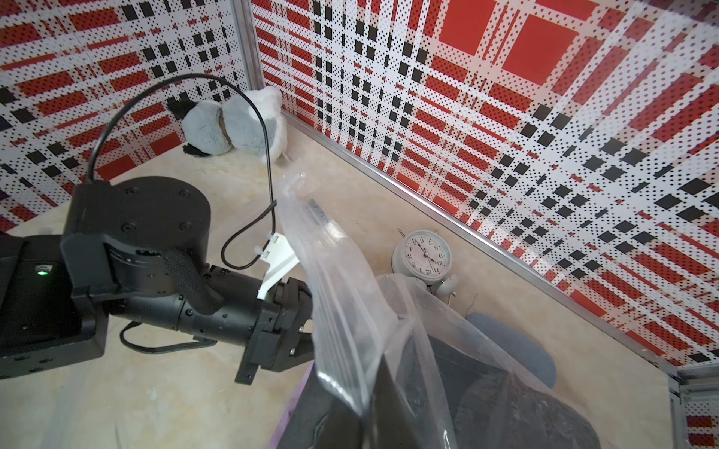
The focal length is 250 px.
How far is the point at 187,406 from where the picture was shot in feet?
1.171

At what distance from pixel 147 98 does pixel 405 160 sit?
613mm

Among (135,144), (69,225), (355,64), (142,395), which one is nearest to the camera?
(69,225)

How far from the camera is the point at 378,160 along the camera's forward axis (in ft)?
2.217

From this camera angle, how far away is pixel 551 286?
22.71 inches

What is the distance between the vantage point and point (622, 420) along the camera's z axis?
1.416 feet

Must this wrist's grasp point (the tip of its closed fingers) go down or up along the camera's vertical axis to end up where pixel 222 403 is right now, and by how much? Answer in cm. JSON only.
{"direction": "down", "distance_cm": 19.7}

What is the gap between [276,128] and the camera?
22.86 inches

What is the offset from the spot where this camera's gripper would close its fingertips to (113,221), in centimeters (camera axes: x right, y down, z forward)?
(-14.9, -5.0, 5.5)

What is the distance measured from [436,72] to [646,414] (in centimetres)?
68.1

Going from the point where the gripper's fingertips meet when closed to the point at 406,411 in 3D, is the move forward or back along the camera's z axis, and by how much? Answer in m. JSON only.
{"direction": "back", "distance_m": 0.028}

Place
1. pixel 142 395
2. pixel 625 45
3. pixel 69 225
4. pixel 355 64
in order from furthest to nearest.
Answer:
pixel 355 64
pixel 142 395
pixel 625 45
pixel 69 225

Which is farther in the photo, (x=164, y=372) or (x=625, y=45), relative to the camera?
(x=164, y=372)

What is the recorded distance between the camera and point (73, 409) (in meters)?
0.338

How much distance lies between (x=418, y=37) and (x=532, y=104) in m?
0.220

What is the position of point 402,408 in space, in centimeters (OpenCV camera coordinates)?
(1.1, 4.6, 6.7)

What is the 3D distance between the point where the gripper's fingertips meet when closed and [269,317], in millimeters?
140

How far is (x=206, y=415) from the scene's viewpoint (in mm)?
355

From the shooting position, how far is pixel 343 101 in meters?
0.624

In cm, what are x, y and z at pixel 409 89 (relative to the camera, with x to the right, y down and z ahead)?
(10.1, -25.0, 51.0)

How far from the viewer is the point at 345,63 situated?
556 mm

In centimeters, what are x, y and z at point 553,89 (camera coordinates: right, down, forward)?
(29.3, -18.7, 38.0)

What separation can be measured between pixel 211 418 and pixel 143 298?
0.854 feet

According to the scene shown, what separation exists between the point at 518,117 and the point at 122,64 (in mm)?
776

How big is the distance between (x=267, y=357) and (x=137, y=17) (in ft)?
2.181

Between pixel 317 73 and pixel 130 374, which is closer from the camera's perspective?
pixel 130 374

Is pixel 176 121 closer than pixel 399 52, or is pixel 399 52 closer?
pixel 399 52
